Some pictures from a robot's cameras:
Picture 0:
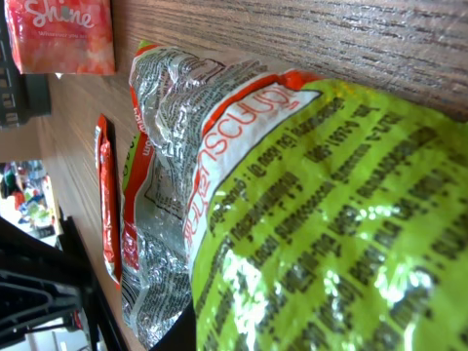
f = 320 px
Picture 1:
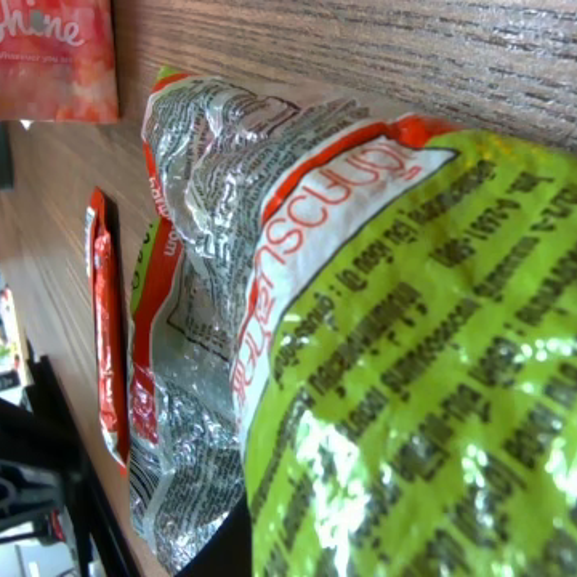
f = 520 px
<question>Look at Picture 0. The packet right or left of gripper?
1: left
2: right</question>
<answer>1</answer>
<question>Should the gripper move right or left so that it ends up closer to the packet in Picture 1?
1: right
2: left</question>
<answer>2</answer>
